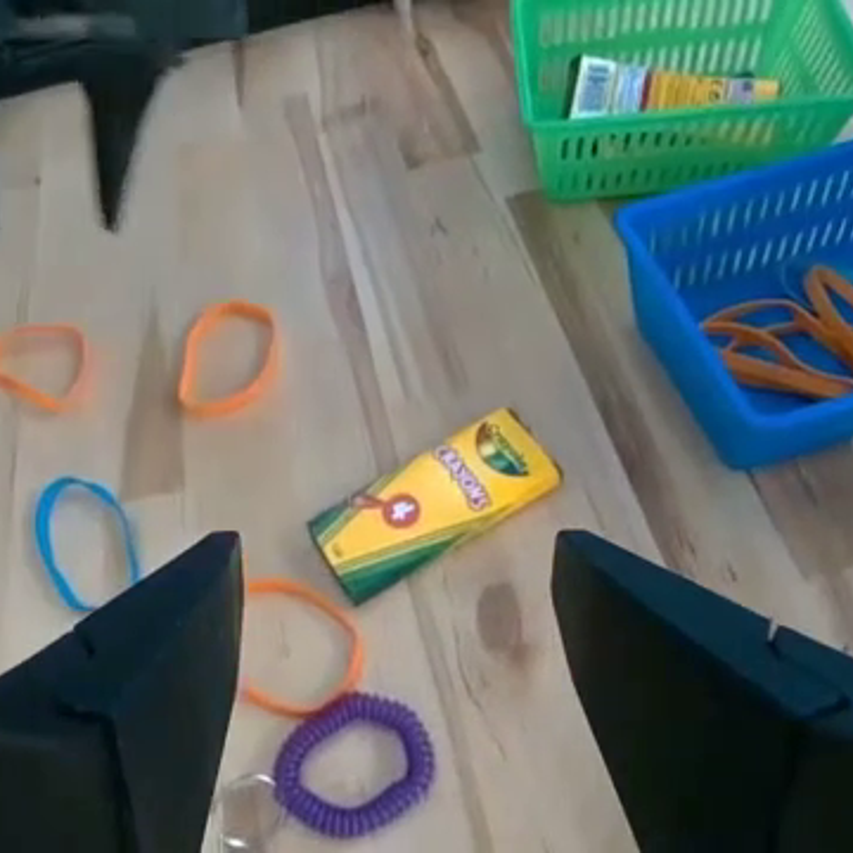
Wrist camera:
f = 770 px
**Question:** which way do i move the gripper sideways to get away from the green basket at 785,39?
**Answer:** left

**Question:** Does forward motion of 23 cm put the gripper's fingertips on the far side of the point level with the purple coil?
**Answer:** yes

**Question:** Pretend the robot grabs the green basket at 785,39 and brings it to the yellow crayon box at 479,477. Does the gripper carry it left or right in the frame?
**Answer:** left

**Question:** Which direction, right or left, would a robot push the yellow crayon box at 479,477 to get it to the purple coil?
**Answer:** left

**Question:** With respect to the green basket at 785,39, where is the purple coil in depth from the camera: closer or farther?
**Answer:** closer

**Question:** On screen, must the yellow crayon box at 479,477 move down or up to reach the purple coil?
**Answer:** down

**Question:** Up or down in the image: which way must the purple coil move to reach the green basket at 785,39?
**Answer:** up

